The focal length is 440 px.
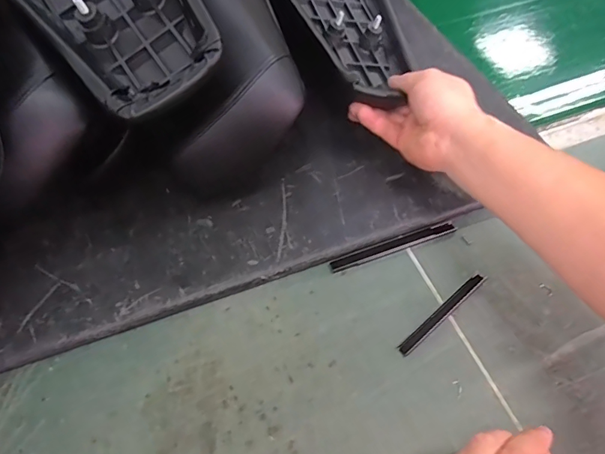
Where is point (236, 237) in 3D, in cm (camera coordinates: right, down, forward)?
(-6.7, 1.1, 45.3)

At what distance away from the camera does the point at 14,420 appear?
0.382 metres

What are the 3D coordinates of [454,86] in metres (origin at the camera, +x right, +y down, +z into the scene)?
(0.143, -0.133, 0.419)

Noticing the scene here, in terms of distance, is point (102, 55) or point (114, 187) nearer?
point (102, 55)

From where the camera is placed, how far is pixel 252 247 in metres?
0.446

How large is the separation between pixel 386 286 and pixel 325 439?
0.151m

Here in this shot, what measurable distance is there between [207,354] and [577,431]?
0.312 metres

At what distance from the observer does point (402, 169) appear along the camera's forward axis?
49.1 cm

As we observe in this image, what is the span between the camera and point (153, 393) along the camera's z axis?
15.29 inches

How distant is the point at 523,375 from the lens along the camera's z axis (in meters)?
0.379

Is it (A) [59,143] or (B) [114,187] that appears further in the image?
(B) [114,187]

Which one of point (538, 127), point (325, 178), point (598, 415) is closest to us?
point (598, 415)

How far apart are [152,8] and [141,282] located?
24.5cm

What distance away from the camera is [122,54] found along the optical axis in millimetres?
367

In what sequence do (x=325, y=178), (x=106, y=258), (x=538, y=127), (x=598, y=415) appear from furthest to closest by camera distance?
(x=538, y=127) → (x=325, y=178) → (x=106, y=258) → (x=598, y=415)

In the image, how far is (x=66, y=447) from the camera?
367 millimetres

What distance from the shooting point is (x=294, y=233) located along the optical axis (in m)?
0.453

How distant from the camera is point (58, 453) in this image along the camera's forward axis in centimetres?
36.4

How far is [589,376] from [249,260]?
31.4 centimetres

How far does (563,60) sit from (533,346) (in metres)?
0.484

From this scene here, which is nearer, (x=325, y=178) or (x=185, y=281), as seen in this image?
(x=185, y=281)

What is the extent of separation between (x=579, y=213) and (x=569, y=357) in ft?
0.456

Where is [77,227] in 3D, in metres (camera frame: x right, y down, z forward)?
(-0.241, 0.000, 0.475)
